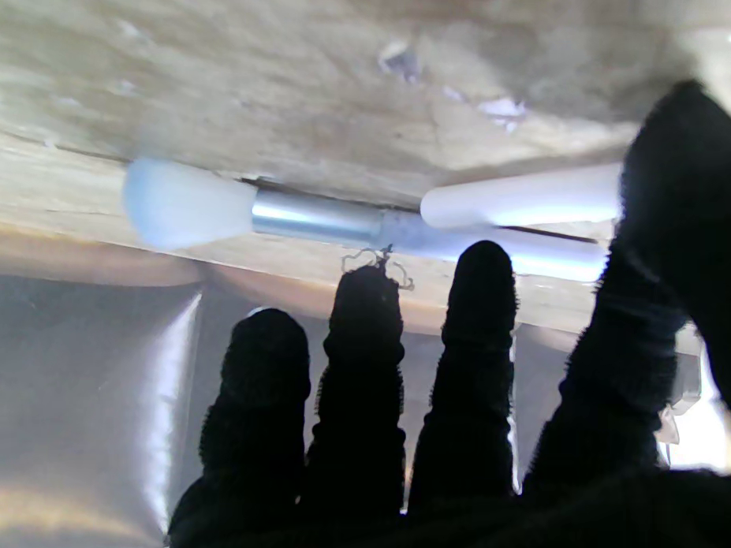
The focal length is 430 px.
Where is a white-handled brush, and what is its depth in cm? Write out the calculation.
Location: (188, 207)
Edges: (181, 248), (194, 168)
Apparent size = sqrt((194 - 181)**2 + (248 - 168)**2) = 81 px
Physical size ~ 2.4 cm
Depth = focal length * physical size / apparent size = 430 * 2.4 / 81 = 12.7 cm
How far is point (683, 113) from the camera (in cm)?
6.2
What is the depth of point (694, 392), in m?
0.887
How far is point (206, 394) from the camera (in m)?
0.364
